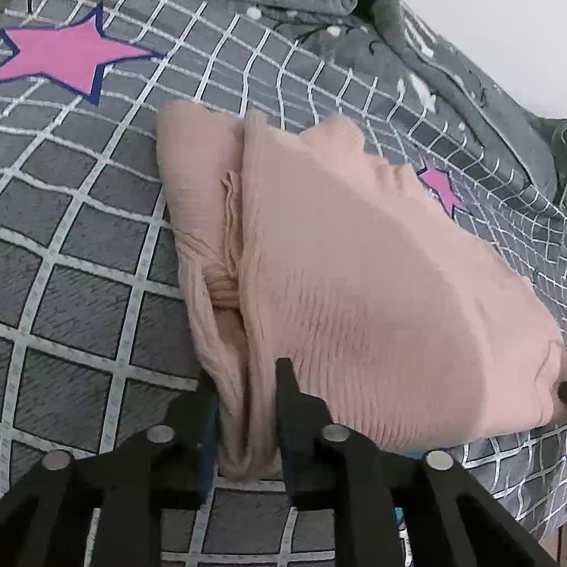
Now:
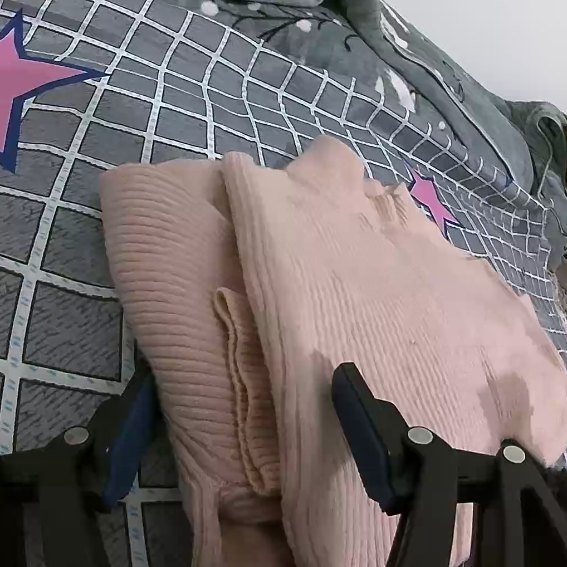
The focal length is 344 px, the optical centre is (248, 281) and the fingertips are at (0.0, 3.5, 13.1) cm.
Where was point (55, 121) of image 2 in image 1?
[128, 82]
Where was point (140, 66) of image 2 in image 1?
[194, 54]
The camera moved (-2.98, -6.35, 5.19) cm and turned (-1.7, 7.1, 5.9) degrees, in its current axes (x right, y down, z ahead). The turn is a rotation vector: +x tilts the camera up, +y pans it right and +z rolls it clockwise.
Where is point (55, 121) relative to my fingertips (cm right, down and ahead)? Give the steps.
In image 1: (128, 82)
Lens distortion: too large to triangulate
Estimated depth ≈ 16.2 cm
Right of the camera ≈ -11.3 cm
Down from the camera ≈ -9.4 cm
Offset = (right, down, depth) - fingertips = (-11.3, -9.4, 16.2) - (0.0, 3.5, 13.1) = (-11.3, -12.9, 3.1) cm
Between the fingers? no
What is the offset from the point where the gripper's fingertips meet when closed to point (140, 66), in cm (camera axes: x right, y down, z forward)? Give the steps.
In image 1: (194, 54)
Lens distortion: too large to triangulate
Estimated depth ≈ 24.3 cm
Right of the camera ≈ -9.3 cm
Down from the camera ≈ -18.5 cm
Offset = (right, down, depth) - fingertips = (-9.3, -18.5, 24.3) - (0.0, 3.5, 13.1) = (-9.3, -22.0, 11.2) cm
Between the fingers? no
